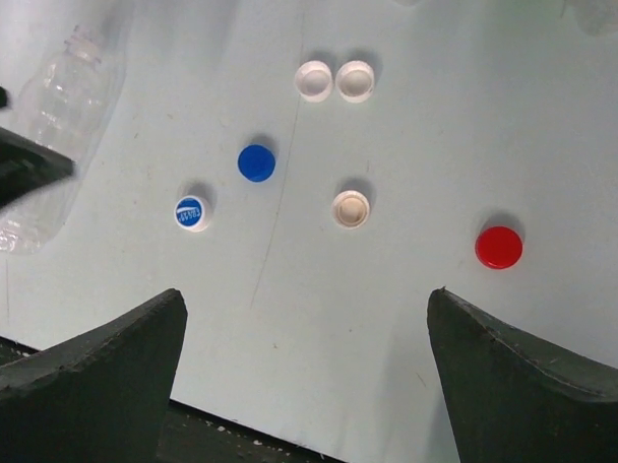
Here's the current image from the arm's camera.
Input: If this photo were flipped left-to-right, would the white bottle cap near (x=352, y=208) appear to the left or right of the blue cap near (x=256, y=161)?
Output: left
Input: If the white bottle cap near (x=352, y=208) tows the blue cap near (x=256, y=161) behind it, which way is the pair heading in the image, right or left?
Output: right
